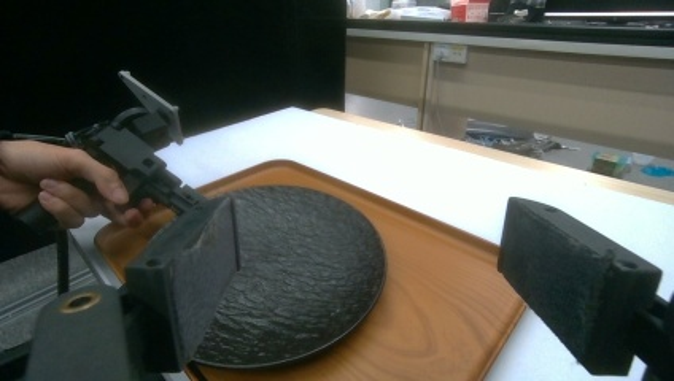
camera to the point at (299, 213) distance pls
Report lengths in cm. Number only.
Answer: 36
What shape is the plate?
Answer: Round.
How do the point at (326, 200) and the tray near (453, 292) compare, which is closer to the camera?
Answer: tray near (453, 292)
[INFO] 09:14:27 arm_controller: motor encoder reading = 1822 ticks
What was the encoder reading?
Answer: The encoder reading was 1822 ticks.
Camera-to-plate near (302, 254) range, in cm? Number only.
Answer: 32
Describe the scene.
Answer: A dark, textured plate rests on a brown tray on a white table, with two dark gripper jaws in the foreground. At the left, a hand holds a dark mechanical device. Behind the table are a black backdrop and a counter with assorted items on it.
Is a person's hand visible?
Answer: Yes, a hand is visible at the left side.
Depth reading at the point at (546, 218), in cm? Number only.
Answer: 9
